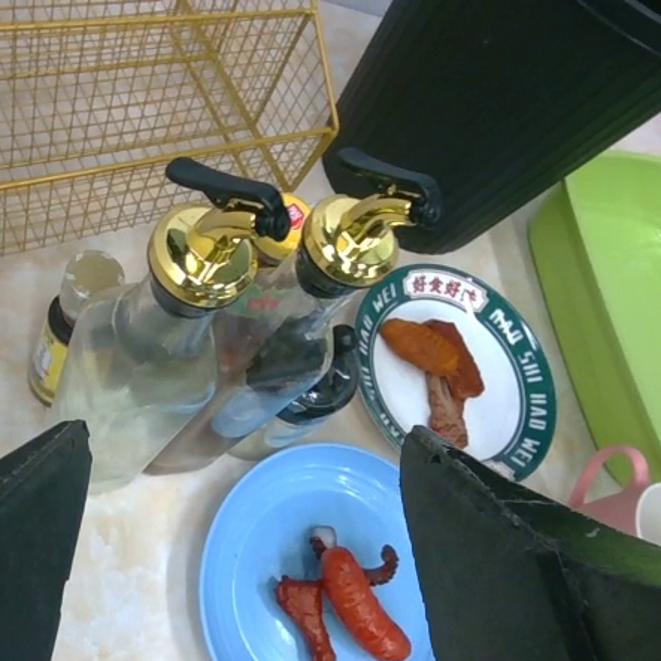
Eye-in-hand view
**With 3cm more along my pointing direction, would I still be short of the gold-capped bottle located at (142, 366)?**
Yes.

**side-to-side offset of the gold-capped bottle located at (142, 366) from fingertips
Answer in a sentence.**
Laterally, the gold-capped bottle located at (142, 366) lies away from the gripper tips by 3.7cm to the left.

